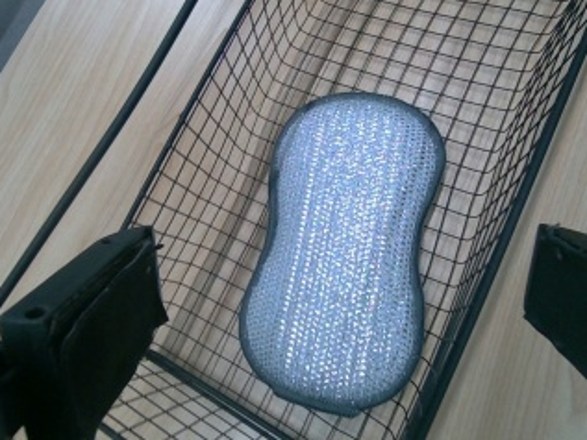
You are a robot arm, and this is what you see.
The length of the sponge at pixel (345, 265) is what? 166 mm
How broad is the sponge at pixel (345, 265)? 79 mm
